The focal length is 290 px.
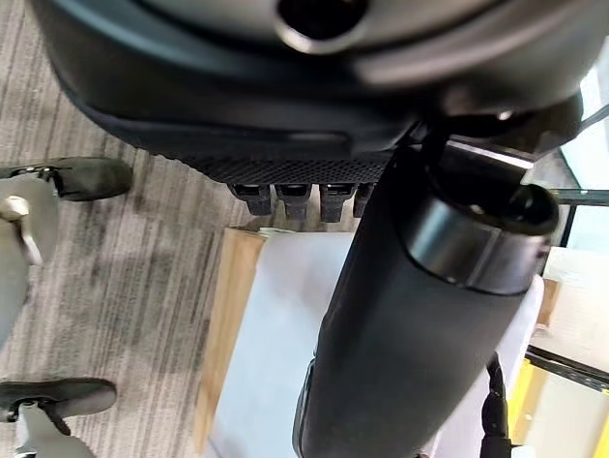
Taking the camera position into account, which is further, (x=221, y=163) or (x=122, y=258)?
(x=122, y=258)

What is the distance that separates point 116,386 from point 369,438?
670 mm

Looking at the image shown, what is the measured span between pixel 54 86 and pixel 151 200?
0.206 metres

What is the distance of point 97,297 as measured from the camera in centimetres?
52.9

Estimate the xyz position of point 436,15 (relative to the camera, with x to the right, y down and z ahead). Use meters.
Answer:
(0.016, -0.026, 0.037)

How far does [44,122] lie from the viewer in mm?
462

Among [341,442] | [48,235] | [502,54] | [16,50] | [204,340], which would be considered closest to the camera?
[502,54]

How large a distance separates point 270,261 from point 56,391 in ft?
1.395

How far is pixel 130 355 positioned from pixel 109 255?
0.200 m

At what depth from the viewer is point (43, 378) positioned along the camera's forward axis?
0.507 m

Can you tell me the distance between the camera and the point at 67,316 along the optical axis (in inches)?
20.18

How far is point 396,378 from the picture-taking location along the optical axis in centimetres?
5.8

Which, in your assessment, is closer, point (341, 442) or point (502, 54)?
point (502, 54)

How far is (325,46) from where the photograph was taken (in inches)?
1.61

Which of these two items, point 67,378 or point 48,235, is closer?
point 48,235

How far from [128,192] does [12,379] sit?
35.5 cm

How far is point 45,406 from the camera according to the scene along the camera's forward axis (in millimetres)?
486

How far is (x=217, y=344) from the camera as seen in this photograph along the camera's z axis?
0.596 meters

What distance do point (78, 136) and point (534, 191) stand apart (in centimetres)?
59.9

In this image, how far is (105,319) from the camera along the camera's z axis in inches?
21.26

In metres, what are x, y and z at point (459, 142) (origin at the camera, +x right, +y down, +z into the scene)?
(0.027, -0.015, 0.050)

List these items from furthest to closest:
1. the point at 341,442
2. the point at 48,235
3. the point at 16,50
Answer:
1. the point at 16,50
2. the point at 48,235
3. the point at 341,442

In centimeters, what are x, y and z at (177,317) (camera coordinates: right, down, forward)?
(-25.5, 17.8, 59.9)
